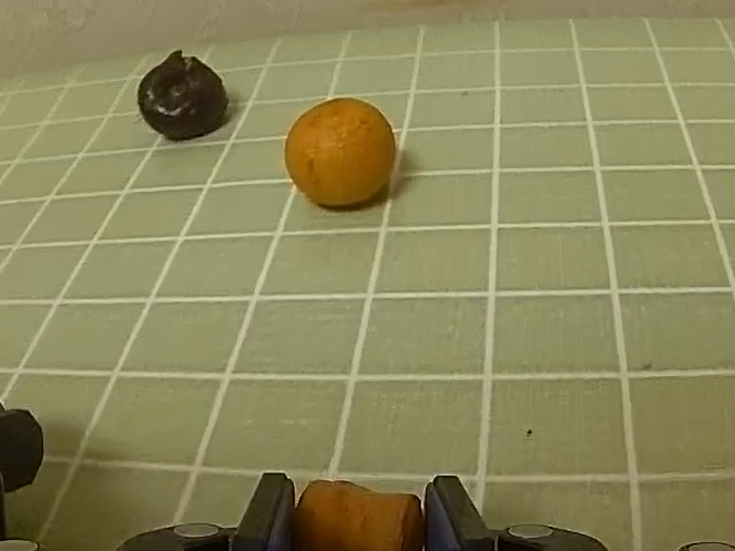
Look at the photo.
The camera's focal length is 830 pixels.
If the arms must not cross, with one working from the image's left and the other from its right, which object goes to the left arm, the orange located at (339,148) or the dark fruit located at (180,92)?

The dark fruit

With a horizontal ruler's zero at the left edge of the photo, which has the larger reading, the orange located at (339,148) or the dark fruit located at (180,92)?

The orange

